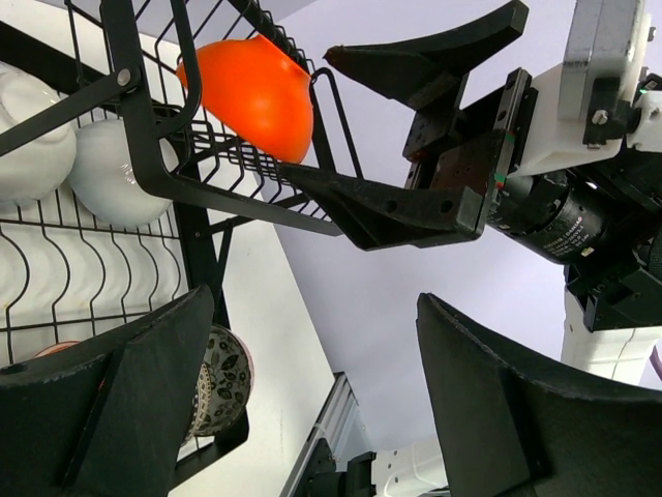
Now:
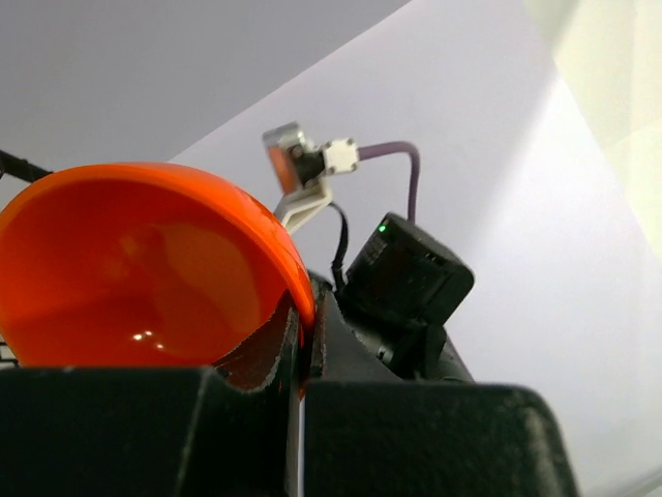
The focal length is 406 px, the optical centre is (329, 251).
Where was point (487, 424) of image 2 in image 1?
on the gripper
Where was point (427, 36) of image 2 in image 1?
out of view
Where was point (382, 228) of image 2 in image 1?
moved
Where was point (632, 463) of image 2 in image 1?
out of view
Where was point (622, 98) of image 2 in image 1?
out of view
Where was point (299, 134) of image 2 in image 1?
moved
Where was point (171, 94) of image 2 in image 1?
out of view
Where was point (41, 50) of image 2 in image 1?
out of view
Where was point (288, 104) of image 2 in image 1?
out of view
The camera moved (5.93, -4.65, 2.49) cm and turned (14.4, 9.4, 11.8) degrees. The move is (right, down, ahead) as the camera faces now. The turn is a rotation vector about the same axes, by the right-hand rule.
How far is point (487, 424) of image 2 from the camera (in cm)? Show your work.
Same point in image 1: it moves with the camera, so can't triangulate
Estimated depth ~ 3.1 cm
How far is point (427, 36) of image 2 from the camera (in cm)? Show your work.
Same point in image 1: out of view, so can't triangulate
Estimated depth ~ 70.6 cm
